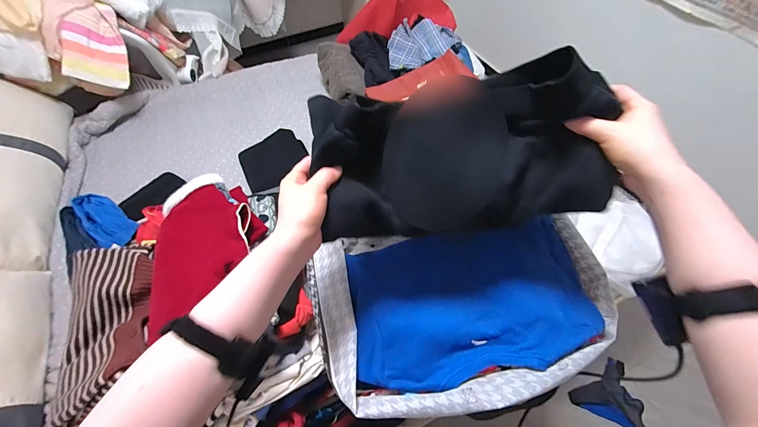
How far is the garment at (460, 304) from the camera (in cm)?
52.5
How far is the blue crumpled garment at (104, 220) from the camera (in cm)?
110.7
